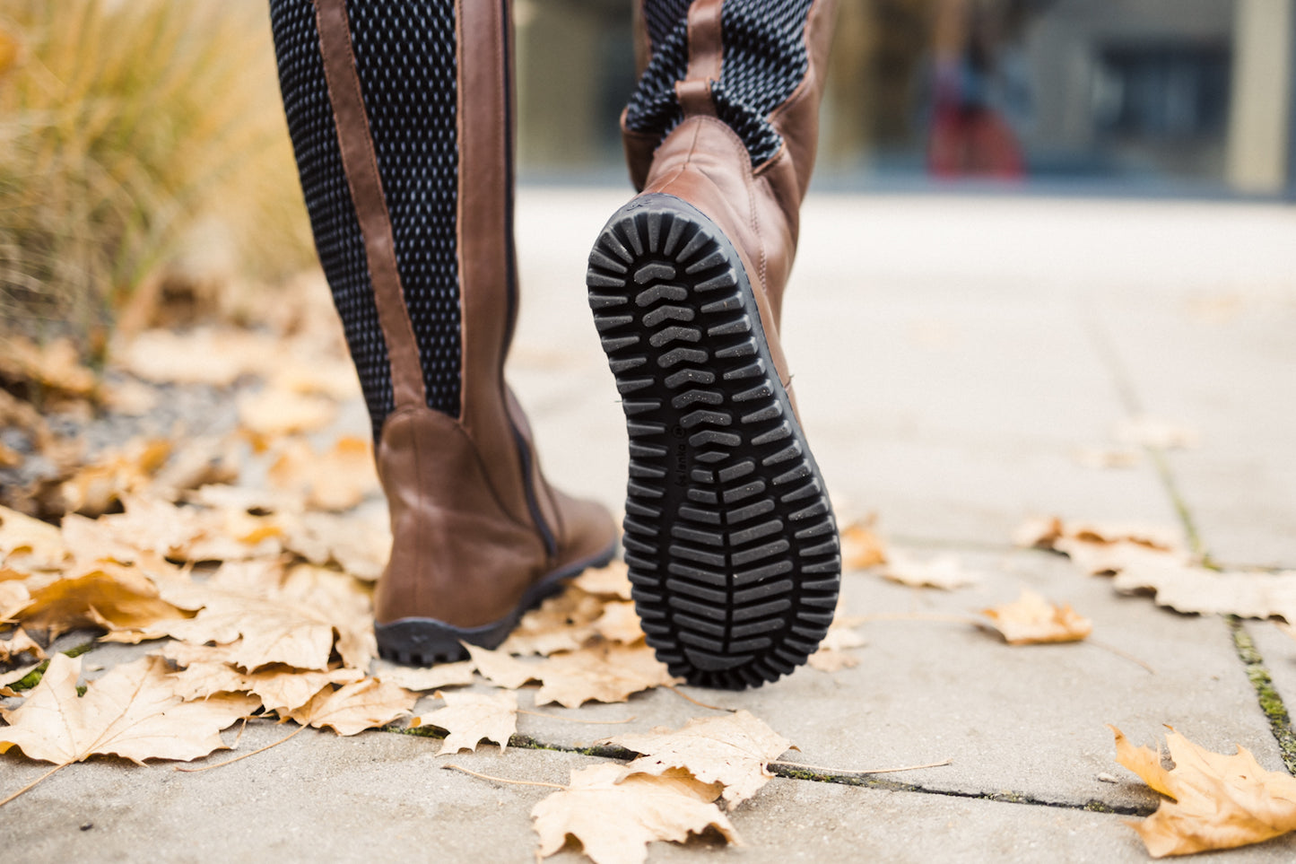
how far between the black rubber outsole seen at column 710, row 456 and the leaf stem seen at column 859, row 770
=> Around 0.155 metres.
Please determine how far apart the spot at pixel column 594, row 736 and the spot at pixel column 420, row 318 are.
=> roughly 0.218 metres
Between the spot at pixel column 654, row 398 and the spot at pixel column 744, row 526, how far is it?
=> It comes to 0.069 metres.
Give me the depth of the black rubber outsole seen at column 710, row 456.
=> Depth: 0.680 metres.
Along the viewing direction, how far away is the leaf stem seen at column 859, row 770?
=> About 0.697 metres from the camera.
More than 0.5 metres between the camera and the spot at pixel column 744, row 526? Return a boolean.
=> True
